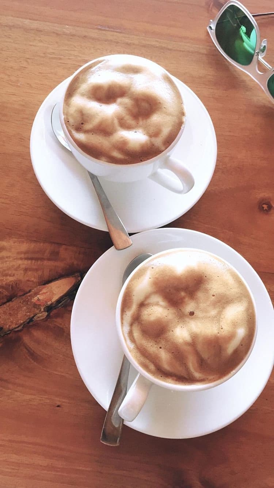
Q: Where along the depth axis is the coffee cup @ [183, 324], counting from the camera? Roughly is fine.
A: About 43 centimetres.
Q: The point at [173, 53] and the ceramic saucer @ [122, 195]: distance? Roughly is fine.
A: About 14 centimetres.
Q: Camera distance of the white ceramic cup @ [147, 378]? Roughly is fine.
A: About 42 centimetres.
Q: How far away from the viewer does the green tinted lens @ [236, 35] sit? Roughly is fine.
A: About 54 centimetres.
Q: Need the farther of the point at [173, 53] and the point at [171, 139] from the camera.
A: The point at [173, 53].
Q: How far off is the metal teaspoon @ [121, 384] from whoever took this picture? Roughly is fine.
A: About 46 centimetres.
